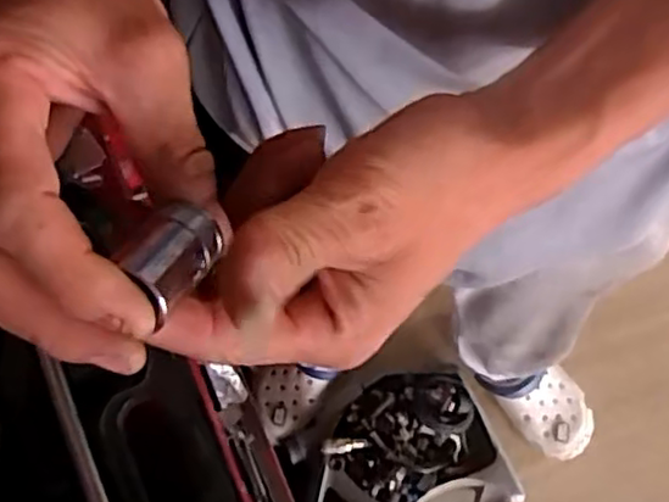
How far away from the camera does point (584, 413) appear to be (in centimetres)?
124.9

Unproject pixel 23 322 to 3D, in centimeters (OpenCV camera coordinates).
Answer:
(-8.5, 2.0, 21.3)

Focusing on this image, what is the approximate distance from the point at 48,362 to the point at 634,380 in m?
1.08

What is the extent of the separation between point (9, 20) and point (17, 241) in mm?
63

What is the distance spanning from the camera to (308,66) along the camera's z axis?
411mm

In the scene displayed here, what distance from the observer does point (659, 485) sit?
4.192 feet

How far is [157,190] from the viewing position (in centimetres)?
24.1

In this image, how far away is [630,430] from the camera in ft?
4.30

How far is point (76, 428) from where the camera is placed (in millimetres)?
490

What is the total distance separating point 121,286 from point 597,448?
1.23 meters

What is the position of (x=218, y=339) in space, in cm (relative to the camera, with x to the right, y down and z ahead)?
(-3.5, 2.7, 23.9)

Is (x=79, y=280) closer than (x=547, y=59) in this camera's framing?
Yes

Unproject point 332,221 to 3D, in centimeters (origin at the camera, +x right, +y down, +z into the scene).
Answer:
(-0.1, -0.8, 22.5)

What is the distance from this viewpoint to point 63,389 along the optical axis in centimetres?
49.9

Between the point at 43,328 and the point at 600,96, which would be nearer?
the point at 43,328

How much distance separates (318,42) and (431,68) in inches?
2.36

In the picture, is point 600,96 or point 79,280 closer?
point 79,280

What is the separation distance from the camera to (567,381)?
1.26 meters

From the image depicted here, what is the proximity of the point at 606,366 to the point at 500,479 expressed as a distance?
1.014 feet

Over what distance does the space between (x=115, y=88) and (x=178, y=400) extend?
31.2cm

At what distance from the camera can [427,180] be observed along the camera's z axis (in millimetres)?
238
